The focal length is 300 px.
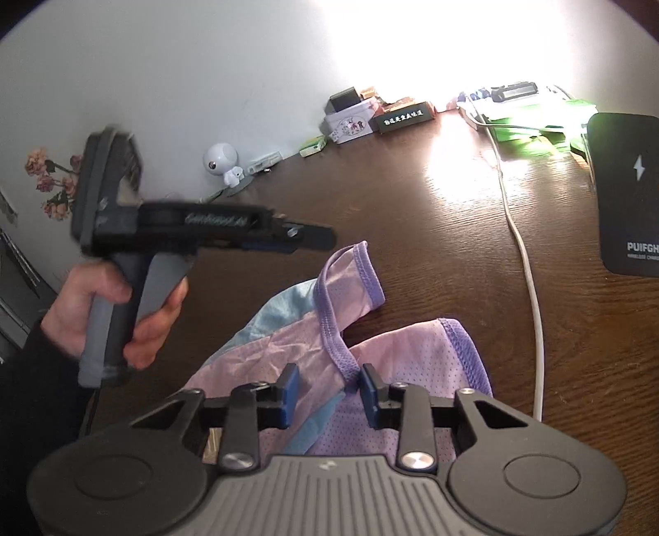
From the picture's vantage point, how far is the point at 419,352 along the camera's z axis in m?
0.142

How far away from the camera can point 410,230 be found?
0.838 feet

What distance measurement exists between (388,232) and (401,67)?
0.450m

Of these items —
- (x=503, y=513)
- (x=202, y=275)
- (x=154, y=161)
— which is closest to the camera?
(x=503, y=513)

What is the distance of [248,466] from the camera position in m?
0.055

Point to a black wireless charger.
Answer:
[626, 194]

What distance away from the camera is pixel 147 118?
26.12 inches

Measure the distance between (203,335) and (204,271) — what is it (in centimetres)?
15.5

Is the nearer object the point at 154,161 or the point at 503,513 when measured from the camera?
the point at 503,513

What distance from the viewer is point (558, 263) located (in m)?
0.158

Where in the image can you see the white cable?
[531, 297]

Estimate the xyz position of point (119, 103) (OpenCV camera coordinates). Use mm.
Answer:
(-636, -591, 621)

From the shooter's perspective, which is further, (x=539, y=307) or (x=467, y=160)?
(x=467, y=160)

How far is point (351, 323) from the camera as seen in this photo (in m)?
0.213

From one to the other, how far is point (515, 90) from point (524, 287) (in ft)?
1.132

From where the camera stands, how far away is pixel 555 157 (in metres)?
0.227

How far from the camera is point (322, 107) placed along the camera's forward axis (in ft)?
1.905

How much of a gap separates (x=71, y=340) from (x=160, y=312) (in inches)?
3.04

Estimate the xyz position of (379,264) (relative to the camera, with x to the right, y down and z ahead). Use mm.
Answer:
(41, -27, 244)
